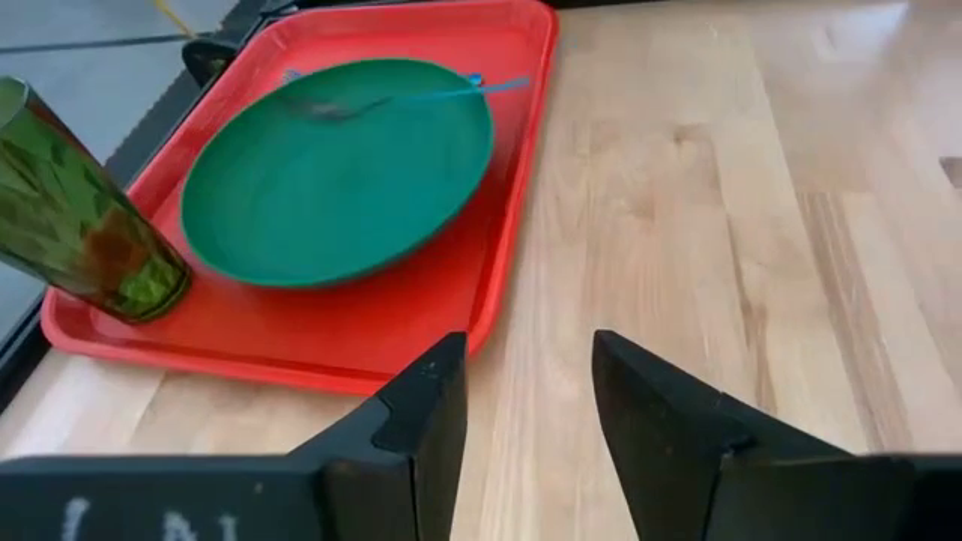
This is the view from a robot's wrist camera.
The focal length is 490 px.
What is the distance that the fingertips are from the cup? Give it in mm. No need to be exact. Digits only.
321
